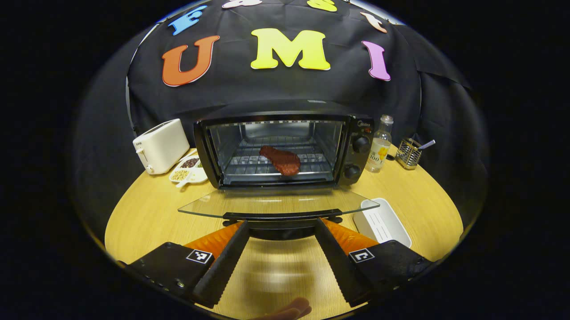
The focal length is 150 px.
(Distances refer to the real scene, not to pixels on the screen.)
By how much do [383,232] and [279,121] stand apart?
30.0 cm

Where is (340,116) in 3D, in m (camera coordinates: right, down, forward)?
(0.094, -0.086, 0.208)

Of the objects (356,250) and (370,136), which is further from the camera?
(370,136)

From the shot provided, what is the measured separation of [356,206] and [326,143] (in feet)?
0.580

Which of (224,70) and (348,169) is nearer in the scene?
(348,169)

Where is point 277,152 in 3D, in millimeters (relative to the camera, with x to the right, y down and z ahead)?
(-15, -28, 337)

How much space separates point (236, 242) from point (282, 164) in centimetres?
21.0

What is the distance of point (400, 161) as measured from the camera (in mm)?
377

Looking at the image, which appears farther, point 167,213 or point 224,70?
point 224,70

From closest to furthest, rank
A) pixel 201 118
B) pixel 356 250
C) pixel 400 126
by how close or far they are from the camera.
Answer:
pixel 356 250
pixel 201 118
pixel 400 126

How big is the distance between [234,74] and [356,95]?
20.76 inches

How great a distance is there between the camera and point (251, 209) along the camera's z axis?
10.72 inches

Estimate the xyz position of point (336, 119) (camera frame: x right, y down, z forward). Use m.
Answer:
(0.087, -0.080, 0.211)

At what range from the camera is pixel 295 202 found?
0.289 m

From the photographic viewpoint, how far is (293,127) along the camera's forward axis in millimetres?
485

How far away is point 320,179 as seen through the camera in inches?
11.57

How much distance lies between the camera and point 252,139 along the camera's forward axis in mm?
457

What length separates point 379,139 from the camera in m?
0.305

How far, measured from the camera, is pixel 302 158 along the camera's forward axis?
1.154 feet

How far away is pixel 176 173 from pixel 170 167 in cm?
5.9

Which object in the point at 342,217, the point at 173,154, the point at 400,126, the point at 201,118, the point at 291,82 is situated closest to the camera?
the point at 201,118

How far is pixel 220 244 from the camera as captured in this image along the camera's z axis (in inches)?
3.46

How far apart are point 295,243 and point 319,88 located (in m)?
0.597
